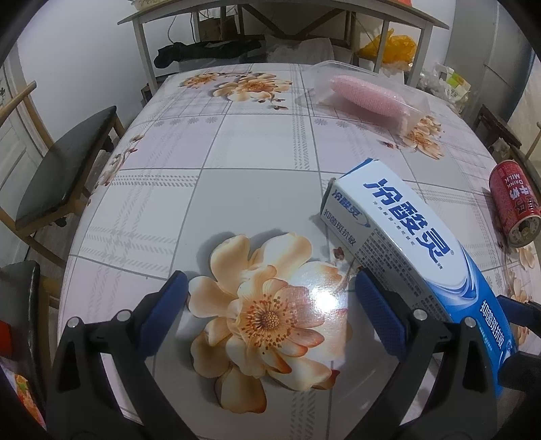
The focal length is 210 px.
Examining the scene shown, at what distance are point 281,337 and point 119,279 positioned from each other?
114mm

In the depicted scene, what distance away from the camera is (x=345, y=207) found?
4.51 inches

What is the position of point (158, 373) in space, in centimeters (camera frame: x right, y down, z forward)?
(-6.5, 9.1, 8.0)

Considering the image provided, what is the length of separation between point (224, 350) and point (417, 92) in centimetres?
56.2

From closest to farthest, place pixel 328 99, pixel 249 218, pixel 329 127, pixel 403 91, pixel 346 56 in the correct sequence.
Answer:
pixel 249 218
pixel 329 127
pixel 328 99
pixel 403 91
pixel 346 56

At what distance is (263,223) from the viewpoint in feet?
0.455

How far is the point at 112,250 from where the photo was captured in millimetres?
123

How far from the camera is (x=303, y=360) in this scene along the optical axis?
0.294 feet

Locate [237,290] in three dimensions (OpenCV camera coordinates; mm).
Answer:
(-20, 43, 113)

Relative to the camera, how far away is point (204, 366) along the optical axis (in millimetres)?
87

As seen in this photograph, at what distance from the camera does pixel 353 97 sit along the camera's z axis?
20.3cm

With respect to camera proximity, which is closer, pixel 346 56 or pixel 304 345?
pixel 304 345

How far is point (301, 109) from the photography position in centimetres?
22.9

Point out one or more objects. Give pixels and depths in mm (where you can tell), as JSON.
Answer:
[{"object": "red can", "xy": [514, 202]}, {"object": "clear packet", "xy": [365, 96]}, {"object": "dark-seated wooden chair", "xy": [64, 169]}, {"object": "box", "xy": [405, 230], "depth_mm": 95}]

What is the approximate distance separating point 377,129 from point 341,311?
8.25 inches

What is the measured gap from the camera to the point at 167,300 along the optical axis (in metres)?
0.084

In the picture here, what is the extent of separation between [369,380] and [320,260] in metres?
0.083

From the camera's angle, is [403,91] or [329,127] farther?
[403,91]
